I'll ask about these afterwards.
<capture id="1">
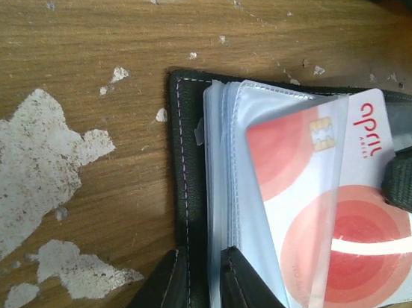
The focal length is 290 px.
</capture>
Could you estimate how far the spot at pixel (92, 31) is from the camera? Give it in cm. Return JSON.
{"result_cm": 8.4}
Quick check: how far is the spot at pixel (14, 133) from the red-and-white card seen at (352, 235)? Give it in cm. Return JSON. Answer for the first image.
{"result_cm": 11.5}
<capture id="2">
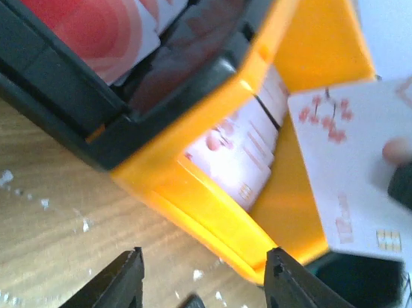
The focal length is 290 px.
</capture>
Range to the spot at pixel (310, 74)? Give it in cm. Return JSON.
{"result_cm": 23.7}
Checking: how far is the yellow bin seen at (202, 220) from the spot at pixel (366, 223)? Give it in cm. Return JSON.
{"result_cm": 7.3}
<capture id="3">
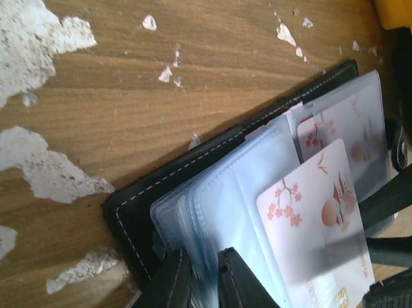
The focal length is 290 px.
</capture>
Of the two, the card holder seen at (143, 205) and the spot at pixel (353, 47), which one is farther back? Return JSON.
{"result": "spot at pixel (353, 47)"}
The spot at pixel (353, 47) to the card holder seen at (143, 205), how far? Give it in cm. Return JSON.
{"result_cm": 15.4}
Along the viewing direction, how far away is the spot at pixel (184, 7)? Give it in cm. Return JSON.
{"result_cm": 9.8}
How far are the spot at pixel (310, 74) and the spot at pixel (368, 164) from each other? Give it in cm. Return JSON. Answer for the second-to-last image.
{"result_cm": 14.4}
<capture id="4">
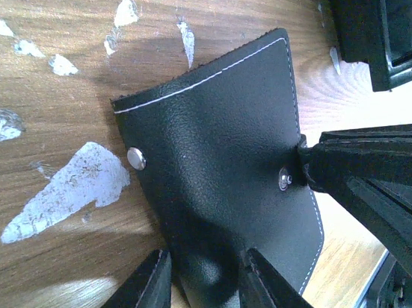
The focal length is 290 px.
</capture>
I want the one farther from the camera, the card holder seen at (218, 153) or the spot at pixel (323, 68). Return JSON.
{"result": "spot at pixel (323, 68)"}
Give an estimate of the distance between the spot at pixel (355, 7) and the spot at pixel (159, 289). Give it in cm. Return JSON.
{"result_cm": 18.0}
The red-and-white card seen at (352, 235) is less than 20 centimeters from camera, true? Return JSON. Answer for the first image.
{"result": true}
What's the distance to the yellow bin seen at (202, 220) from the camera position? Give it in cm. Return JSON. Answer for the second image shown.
{"result_cm": 14.1}
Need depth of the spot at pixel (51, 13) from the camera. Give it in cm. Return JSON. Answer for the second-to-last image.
{"result_cm": 7.3}
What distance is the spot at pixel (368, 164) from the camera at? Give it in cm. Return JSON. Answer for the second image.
{"result_cm": 11.1}
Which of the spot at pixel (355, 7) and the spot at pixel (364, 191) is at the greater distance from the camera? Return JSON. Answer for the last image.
{"result": "spot at pixel (355, 7)"}
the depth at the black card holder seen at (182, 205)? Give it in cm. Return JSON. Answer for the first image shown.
{"result_cm": 9.2}
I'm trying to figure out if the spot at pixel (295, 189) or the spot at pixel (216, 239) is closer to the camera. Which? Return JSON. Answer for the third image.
{"result": "spot at pixel (216, 239)"}
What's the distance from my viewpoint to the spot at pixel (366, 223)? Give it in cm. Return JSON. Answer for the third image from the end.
{"result_cm": 12.7}
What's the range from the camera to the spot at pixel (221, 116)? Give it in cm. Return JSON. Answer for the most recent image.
{"result_cm": 8.7}
